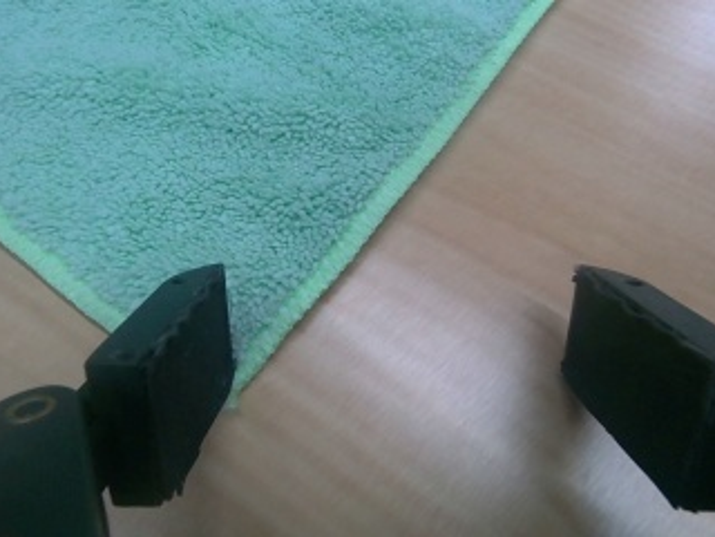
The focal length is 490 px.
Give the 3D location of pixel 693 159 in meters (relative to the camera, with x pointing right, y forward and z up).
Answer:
(0.087, 0.126, 0.028)

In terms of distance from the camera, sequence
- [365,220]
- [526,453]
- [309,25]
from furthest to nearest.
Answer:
[309,25] → [365,220] → [526,453]

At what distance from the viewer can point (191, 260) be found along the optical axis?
0.112 m

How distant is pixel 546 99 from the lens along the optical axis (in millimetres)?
134

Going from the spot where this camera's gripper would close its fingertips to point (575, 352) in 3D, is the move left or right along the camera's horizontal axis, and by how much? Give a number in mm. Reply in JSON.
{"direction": "right", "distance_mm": 30}

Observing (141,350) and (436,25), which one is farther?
(436,25)

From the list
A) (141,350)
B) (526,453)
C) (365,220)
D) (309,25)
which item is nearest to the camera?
(141,350)

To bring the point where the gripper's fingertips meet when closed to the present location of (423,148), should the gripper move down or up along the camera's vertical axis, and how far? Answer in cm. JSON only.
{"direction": "up", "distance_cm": 3.8}

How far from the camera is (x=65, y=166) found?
125 mm

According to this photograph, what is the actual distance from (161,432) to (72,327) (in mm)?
59

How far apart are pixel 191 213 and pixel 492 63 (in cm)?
9.4

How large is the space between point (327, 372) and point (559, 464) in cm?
5.0

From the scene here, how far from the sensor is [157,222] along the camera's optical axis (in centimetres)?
11.8

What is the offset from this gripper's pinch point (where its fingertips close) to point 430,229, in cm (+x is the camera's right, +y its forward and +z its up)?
(0.9, 0.5, 1.6)

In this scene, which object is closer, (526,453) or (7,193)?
(526,453)

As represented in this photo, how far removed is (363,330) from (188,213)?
52 millimetres

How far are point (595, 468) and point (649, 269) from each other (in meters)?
0.048

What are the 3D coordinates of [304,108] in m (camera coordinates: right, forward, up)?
(-0.014, 0.132, 0.044)

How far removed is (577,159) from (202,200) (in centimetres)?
9.7

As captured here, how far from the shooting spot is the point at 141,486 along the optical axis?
64 mm

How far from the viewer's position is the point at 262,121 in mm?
130

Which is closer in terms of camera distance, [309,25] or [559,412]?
[559,412]

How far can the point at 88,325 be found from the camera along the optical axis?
0.108 m

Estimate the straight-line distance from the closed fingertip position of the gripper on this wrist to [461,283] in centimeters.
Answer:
1.6

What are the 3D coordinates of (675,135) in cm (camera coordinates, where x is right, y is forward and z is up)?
(8.5, 12.9, 3.6)

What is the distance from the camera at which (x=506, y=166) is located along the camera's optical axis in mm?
125

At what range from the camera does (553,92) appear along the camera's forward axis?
13.5 cm
